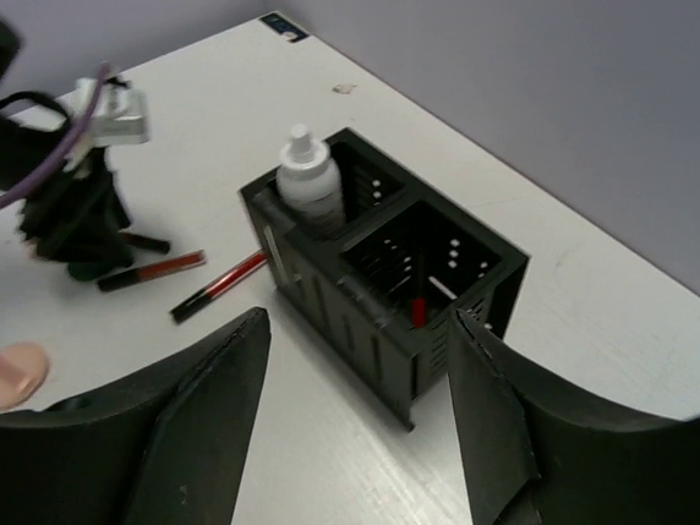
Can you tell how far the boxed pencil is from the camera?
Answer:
About 16.2 inches.
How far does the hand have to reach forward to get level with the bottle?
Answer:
About 6.8 inches.
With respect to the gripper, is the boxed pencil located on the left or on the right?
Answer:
Right.
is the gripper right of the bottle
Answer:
Yes.
